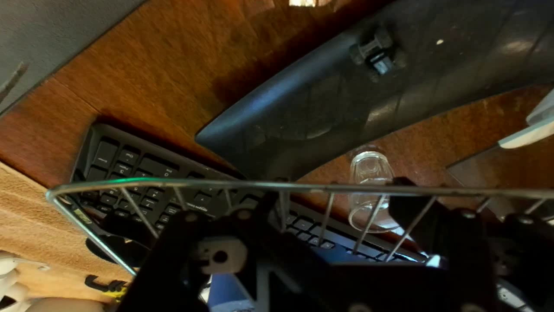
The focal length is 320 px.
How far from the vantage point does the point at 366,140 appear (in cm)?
26.5

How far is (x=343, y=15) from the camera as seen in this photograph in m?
0.210

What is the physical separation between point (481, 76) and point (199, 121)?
22.3 cm

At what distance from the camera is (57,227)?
41.5cm

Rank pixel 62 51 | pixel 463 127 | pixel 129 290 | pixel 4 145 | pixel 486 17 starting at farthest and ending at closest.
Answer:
1. pixel 4 145
2. pixel 463 127
3. pixel 62 51
4. pixel 486 17
5. pixel 129 290

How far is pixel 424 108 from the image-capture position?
241 millimetres

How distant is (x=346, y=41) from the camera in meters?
0.199

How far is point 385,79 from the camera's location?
0.736 feet

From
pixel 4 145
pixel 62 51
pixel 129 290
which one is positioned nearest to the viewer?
pixel 129 290

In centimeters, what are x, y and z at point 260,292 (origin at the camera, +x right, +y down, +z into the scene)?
(-0.6, 4.1, 9.6)

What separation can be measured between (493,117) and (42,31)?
36.0 cm

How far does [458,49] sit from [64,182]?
409 millimetres

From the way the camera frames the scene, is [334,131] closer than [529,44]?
No

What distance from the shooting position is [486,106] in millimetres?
261

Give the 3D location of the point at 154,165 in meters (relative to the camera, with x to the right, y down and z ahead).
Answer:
(-0.122, 0.008, 0.308)

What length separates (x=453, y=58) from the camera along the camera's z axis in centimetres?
21.3

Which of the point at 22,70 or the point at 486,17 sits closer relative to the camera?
the point at 486,17

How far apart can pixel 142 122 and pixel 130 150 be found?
29 millimetres

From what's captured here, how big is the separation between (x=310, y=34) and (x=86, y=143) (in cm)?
22.6

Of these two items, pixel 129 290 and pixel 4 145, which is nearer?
pixel 129 290

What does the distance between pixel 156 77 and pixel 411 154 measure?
0.239 meters

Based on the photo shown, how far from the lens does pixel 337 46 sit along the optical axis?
0.661 ft

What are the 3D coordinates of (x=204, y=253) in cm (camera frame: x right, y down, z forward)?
(-2.4, 3.1, 10.2)
